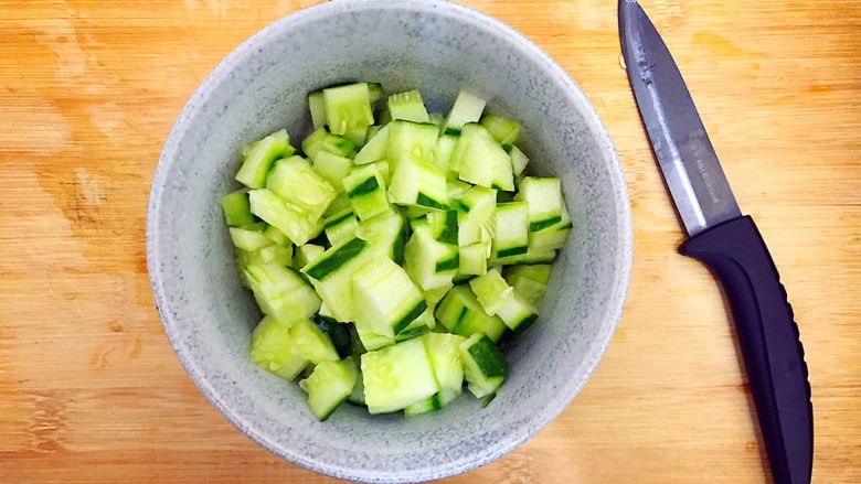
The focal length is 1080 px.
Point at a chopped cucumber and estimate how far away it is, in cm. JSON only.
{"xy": [393, 248], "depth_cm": 37.1}
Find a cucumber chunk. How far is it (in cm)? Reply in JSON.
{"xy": [385, 298], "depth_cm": 35.9}
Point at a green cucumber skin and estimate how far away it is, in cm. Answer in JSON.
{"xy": [336, 259], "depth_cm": 36.3}
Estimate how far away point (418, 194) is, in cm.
36.8
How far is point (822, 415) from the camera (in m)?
0.453
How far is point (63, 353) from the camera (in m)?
0.441
